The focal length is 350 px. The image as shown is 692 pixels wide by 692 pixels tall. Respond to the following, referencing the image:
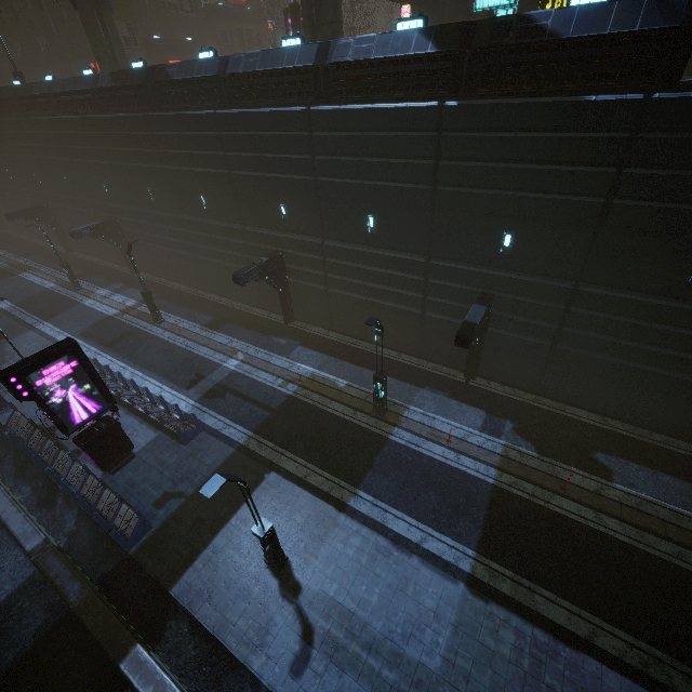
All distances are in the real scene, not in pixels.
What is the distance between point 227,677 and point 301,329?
654 inches

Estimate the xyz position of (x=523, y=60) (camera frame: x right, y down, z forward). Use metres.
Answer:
(5.65, -9.08, 10.98)

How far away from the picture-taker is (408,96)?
44.0ft

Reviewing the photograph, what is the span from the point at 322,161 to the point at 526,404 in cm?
1492

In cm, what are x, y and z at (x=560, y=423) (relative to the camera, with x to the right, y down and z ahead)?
(962, 347, 1551)

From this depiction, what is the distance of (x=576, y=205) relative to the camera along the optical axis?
1194 cm

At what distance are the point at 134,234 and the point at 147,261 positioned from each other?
2.51 m

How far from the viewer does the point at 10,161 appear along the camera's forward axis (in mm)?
33469

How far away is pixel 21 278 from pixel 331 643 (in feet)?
131

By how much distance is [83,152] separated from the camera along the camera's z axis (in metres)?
26.0

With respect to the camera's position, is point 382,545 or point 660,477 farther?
point 660,477

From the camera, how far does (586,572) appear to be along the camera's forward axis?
35.8 feet

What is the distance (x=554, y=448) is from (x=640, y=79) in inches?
504

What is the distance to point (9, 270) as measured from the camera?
33812 mm

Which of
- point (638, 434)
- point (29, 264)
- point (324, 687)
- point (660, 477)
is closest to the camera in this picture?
point (324, 687)

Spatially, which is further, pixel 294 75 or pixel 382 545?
pixel 294 75

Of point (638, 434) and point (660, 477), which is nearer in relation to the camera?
point (660, 477)

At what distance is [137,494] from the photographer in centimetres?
1395

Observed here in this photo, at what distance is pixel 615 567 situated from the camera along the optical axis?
11.0m

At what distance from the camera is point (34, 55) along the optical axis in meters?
39.4

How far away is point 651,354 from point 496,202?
8.26 m

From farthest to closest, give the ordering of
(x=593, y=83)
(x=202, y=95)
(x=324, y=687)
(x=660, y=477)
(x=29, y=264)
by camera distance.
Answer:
(x=29, y=264), (x=202, y=95), (x=660, y=477), (x=593, y=83), (x=324, y=687)

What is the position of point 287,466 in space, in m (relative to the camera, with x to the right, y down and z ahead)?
(-2.48, 5.08, 14.58)
